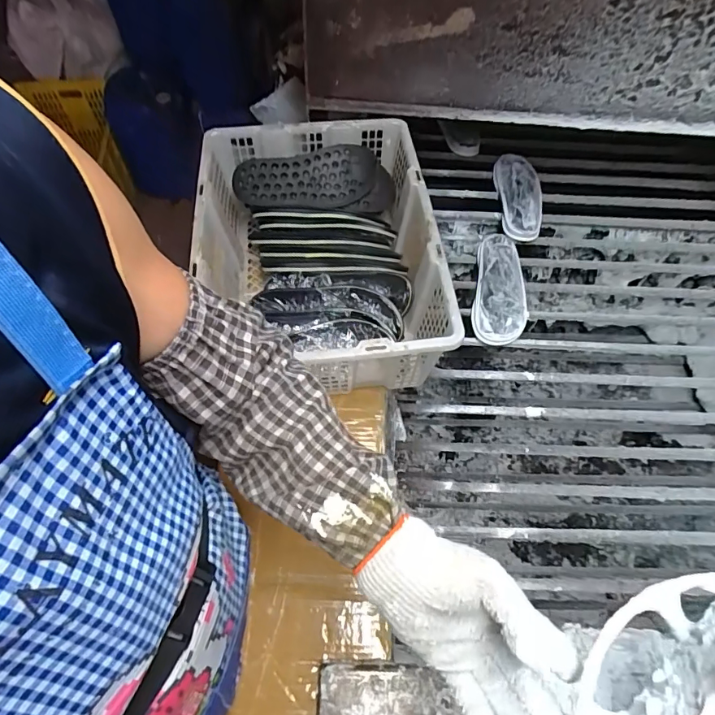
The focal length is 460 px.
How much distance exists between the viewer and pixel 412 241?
83.0 centimetres

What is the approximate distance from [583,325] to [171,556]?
1219 mm

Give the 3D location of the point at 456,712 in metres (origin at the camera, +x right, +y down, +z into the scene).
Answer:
(0.107, 0.386, 0.506)

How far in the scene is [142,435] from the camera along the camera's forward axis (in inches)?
10.79

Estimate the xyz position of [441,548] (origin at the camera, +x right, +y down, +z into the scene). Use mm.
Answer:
(63, 143, 349)

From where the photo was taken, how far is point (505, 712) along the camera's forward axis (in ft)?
1.146

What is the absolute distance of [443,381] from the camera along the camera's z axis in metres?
1.410

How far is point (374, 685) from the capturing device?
0.514 meters

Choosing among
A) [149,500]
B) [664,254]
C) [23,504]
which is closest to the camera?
[23,504]

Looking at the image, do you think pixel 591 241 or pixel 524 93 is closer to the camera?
pixel 524 93

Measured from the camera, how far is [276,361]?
422 mm

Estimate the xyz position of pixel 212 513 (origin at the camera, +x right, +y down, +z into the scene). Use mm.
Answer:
(-126, 136, 405)

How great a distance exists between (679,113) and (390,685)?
40.00 inches

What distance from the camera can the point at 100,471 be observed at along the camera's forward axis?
0.241m

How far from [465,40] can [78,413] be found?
2.602 feet

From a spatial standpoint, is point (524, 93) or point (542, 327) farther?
point (542, 327)

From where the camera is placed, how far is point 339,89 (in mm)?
829

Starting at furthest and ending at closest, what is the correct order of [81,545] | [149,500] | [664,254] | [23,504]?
[664,254] > [149,500] > [81,545] > [23,504]

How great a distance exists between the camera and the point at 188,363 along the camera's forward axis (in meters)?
0.332

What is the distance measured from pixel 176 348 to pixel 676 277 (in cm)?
115.1

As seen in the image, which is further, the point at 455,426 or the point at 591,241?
the point at 455,426

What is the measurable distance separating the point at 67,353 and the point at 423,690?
51.6cm

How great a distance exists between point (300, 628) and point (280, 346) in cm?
36.4
